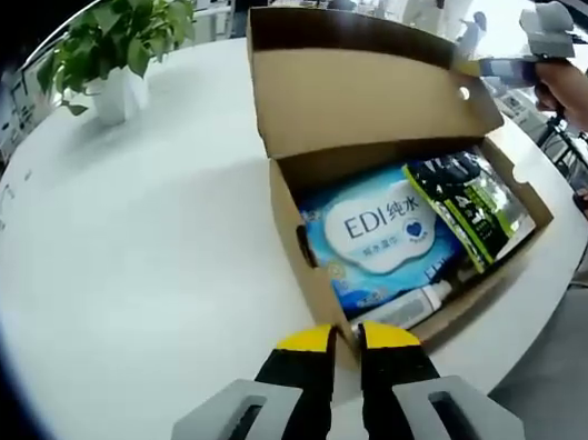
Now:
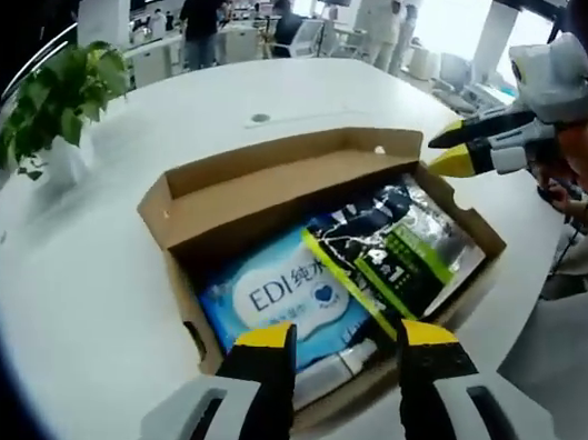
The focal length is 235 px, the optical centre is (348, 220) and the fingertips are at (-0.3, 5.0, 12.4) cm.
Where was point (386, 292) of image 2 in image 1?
[470, 231]
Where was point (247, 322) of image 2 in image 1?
[338, 250]
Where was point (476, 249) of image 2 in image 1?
[528, 218]
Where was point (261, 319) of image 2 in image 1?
[354, 248]
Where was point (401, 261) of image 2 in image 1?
[479, 210]
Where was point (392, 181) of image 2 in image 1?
[466, 149]
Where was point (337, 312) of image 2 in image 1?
[424, 248]
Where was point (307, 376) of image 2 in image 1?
[395, 308]
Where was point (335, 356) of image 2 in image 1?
[419, 290]
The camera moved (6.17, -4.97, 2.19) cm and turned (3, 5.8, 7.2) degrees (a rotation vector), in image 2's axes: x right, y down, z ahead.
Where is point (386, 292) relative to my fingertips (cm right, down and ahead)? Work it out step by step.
In image 1: (470, 231)
Lens distortion: noticeable, but triangulation still works here
Without the rotation = (470, 231) rotated by (-3, -5.8, -7.2) degrees = (443, 229)
Shift in y = 229 − 292 = -63 px
Pixels from centre = 229 − 220 = 9 px
Depth = (focal length × move down − pixels from centre × move ahead) / shift = (235 × (-4.97) − 9 × 2.19) / (-63) = (-1167.95 − 19.71) / (-63) = -1187.66 / (-63) = 18.9 cm
Right of the camera ≈ 3.2 cm
Down from the camera ≈ 6.0 cm
Offset = (right, down, depth) − fingertips = (3.2, 6.0, 18.9) − (-0.3, 5.0, 12.4) = (3.5, 1.0, 6.5) cm
Between the fingers? no
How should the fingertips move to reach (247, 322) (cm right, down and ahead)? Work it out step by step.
In image 1: (338, 250)
Lens distortion: too large to triangulate
Depth by eye ≈ 17.1 cm
Right of the camera ≈ -8.5 cm
Down from the camera ≈ 8.6 cm
Offset = (right, down, depth) − fingertips = (-8.5, 8.6, 17.1) − (-0.3, 5.0, 12.4) = (-8.2, 3.6, 4.7) cm
Between the fingers? no
